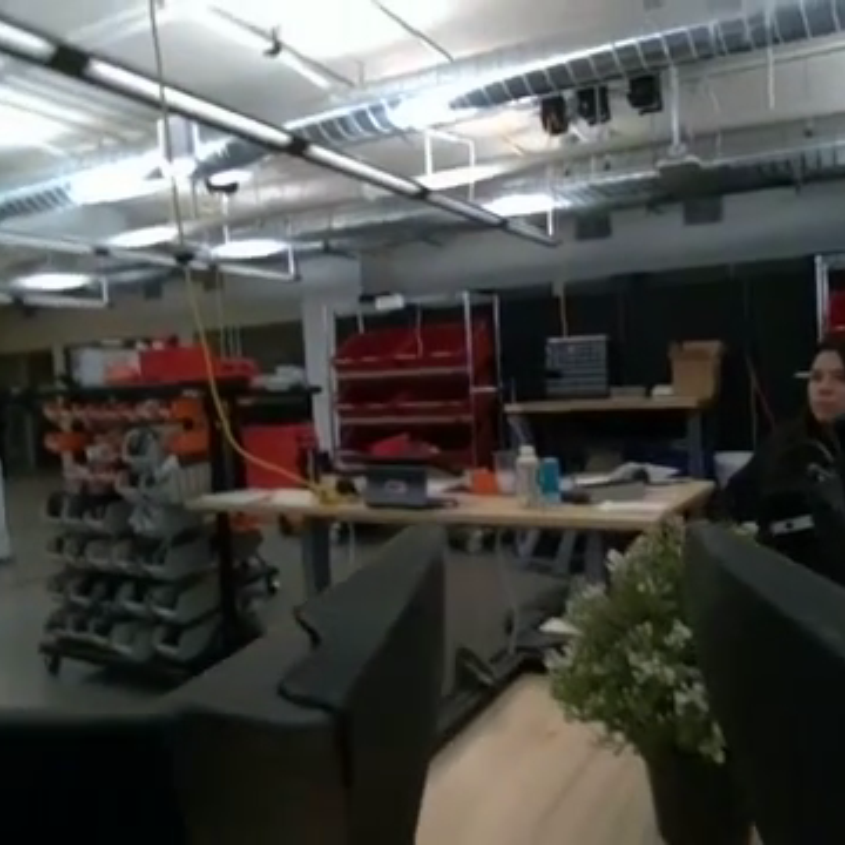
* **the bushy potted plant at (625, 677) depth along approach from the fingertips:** 32 centimeters
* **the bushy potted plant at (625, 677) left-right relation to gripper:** right
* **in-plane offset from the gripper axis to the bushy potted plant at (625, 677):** right by 7 centimeters / down by 27 centimeters
